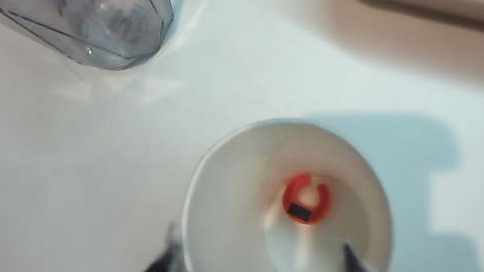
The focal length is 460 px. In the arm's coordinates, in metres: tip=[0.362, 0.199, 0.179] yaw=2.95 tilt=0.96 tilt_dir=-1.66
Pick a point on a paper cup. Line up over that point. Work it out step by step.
Paper cup: pixel (287, 228)
Going straight down, the gripper lands at: (326, 260)
Gap right in the image ≈ -0.019 m
Gap up in the image ≈ 0.014 m
Image right, in the arm's axes = (cos(yaw), sin(yaw)) = (cos(2.95), sin(2.95)) = (-0.982, 0.190)
Image up, in the arm's axes = (-sin(yaw), cos(yaw)) = (-0.190, -0.982)
Move = gap right · image right + gap up · image up = -0.019 · (-0.982, 0.190) + 0.014 · (-0.190, -0.982) = (0.016, -0.017) m
Goal = tip + move = (0.362, 0.199) + (0.016, -0.017) = (0.378, 0.182) m
Length of the move = √(0.016² + (-0.017)²) = 0.023 m
Lined up to begin with (within 0.02 m)? 0.023 ≥ 0.02, so no
